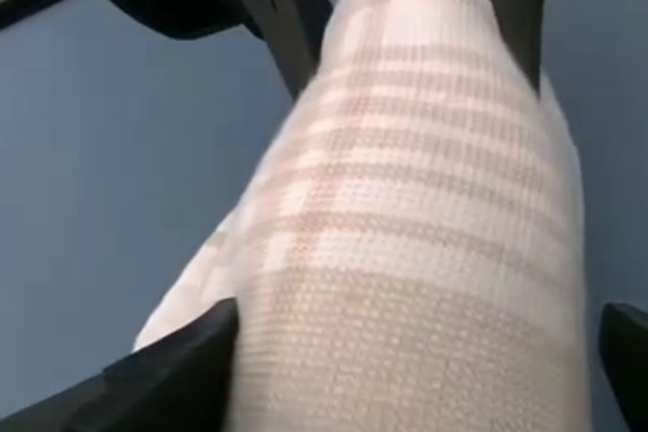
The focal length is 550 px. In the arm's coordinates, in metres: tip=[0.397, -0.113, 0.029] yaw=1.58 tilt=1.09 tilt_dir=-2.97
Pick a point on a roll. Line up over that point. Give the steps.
Roll: pixel (418, 339)
Going straight down, the gripper lands at: (431, 339)
Error right in the picture: about 0.002 m
Error up in the picture: about -0.012 m
Picture right, in the arm's axes = (cos(yaw), sin(yaw)) = (cos(1.58), sin(1.58)) = (-0.009, 1.000)
Picture up, in the arm's axes = (-sin(yaw), cos(yaw)) = (-1.000, -0.009)
Move = error right * picture right + error up * picture up = 0.002 * (-0.009, 1.000) + (-0.012) * (-1.000, -0.009) = (0.012, 0.002) m
New position = tip + move = (0.397, -0.113) + (0.012, 0.002) = (0.409, -0.111) m
Length of the move = sqrt(0.012^2 + 0.002^2) = 0.012 m
Lined up to begin with (within 0.02 m)? 0.012 < 0.02, so yes
